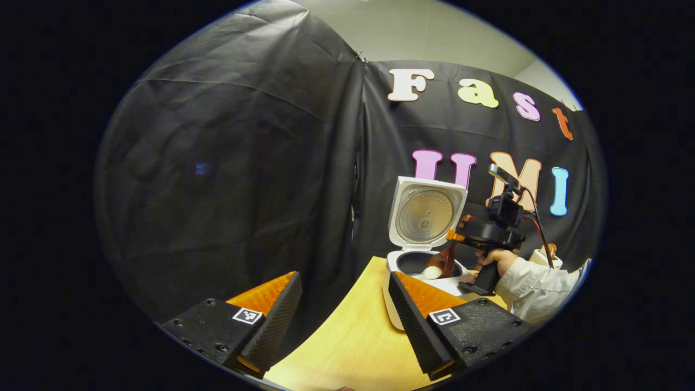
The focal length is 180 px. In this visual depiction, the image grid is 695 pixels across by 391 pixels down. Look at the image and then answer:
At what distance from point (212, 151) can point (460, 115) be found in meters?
1.006

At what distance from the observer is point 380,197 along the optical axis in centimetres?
83.0

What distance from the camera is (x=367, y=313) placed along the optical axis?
0.372 meters

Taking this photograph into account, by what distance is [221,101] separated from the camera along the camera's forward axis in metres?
0.227

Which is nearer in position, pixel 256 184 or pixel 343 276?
pixel 256 184

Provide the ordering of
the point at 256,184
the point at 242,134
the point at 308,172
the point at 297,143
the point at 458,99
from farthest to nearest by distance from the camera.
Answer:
the point at 458,99, the point at 308,172, the point at 297,143, the point at 256,184, the point at 242,134

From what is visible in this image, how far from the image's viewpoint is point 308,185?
548 mm

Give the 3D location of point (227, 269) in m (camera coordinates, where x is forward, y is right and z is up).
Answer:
(0.294, -0.278, -0.185)

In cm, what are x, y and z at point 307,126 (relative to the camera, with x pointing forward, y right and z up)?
(48.9, -12.8, 25.4)

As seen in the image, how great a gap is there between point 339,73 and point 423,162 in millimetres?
637

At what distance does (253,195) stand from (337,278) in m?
0.688

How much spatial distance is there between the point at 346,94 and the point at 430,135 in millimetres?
478

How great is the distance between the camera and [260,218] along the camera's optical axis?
38.6 centimetres

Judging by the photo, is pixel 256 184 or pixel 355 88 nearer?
pixel 256 184

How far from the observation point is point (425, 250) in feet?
1.681

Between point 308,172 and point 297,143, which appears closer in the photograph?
point 297,143

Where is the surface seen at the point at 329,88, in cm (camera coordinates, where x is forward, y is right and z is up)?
(55.4, -7.4, 49.5)

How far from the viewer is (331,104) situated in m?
0.591

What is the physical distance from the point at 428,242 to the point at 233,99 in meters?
0.700

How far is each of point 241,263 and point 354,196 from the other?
0.623m

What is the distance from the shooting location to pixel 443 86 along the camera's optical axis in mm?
664

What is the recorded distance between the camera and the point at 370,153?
805mm

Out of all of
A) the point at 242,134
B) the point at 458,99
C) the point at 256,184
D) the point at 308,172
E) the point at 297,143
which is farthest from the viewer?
the point at 458,99
